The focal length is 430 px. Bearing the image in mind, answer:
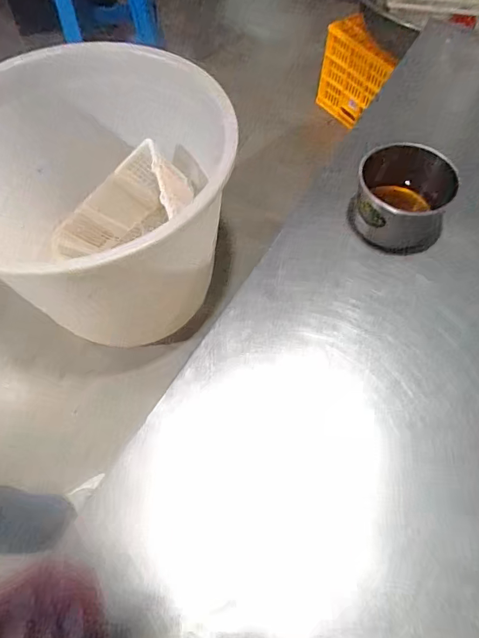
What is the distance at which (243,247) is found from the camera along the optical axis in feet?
5.025

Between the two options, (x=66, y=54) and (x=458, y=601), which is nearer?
(x=458, y=601)

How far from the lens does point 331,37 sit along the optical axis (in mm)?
1764

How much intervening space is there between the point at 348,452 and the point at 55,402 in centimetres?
103.1

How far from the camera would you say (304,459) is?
0.505 m

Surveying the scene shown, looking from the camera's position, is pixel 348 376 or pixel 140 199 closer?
pixel 348 376

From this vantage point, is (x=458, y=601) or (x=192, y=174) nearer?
(x=458, y=601)

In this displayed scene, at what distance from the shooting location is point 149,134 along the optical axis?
1203 mm

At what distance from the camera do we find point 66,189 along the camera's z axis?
127.7 cm

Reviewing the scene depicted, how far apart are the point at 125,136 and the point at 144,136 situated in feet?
0.186

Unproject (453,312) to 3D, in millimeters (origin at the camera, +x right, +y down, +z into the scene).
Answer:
(288, -8, 573)

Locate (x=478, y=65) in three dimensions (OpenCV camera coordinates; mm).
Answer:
(528, -560, 939)

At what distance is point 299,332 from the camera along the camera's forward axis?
0.550 metres

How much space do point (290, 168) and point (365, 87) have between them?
44.0cm

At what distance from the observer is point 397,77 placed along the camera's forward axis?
1087 mm

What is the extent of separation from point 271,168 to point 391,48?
60.9 centimetres

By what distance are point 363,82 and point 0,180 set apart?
1417mm

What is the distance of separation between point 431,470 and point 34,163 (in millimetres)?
1256

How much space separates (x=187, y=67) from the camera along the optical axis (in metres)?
1.042

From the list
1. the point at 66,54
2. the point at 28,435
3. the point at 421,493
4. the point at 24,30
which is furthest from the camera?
the point at 24,30

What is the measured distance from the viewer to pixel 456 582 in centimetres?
42.8

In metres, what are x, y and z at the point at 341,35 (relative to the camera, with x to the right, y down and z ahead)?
(0.416, -1.157, 1.733)

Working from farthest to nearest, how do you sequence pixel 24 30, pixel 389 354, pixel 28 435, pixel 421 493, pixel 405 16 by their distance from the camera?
pixel 24 30, pixel 405 16, pixel 28 435, pixel 389 354, pixel 421 493
